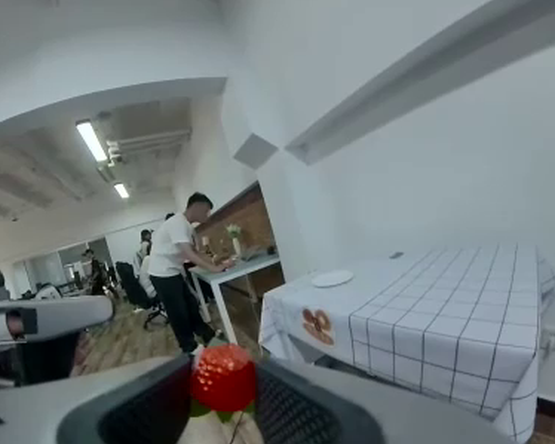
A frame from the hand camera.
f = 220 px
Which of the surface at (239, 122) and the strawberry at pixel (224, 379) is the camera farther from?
The surface at (239, 122)
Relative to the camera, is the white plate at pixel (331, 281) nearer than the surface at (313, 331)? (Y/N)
N
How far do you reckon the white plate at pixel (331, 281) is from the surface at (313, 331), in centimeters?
21.7 cm
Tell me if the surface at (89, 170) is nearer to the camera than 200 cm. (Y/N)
N
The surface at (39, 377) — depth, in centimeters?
10.4 cm
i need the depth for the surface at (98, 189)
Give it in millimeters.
4743 mm
